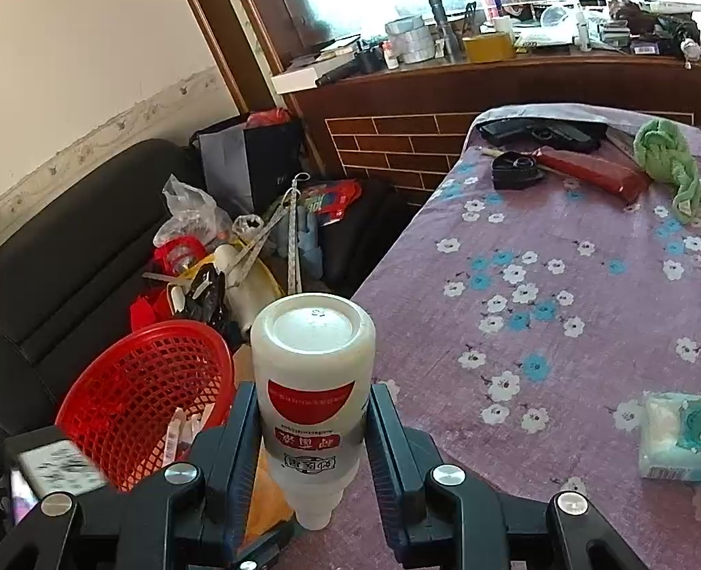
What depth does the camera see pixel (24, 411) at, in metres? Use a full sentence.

The depth of pixel (24, 411) is 0.815 metres.

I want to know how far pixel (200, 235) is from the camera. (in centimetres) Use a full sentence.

Measured from the camera, pixel (200, 235) is 105.5 centimetres away.

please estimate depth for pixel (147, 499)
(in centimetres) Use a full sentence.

From the viewpoint of this photo, pixel (147, 499) is 6.3 centimetres away.

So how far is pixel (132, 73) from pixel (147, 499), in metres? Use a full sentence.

Pixel (147, 499) lies at a distance from pixel (132, 73) of about 1.598 metres.

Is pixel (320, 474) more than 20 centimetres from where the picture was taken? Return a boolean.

False

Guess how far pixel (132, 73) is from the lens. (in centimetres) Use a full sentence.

From the lens, pixel (132, 73) is about 122.2 centimetres away.

